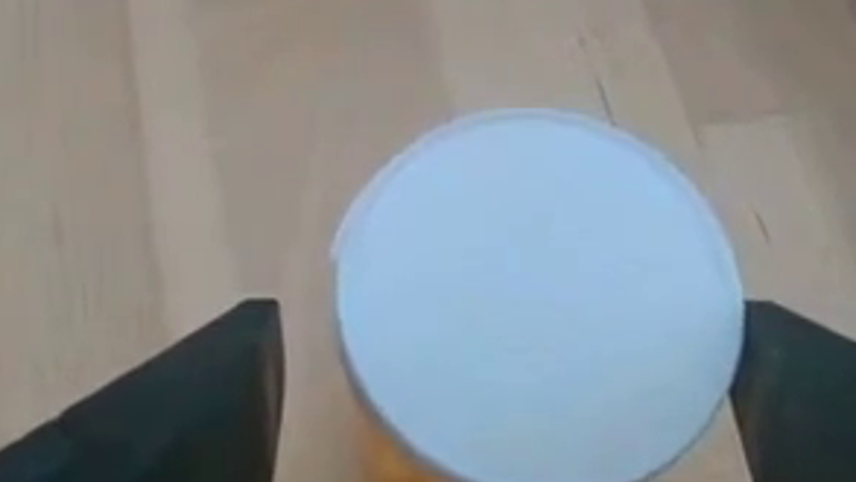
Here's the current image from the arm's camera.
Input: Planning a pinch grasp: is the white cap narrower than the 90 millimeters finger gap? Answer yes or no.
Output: yes
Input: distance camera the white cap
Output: ~103 millimeters
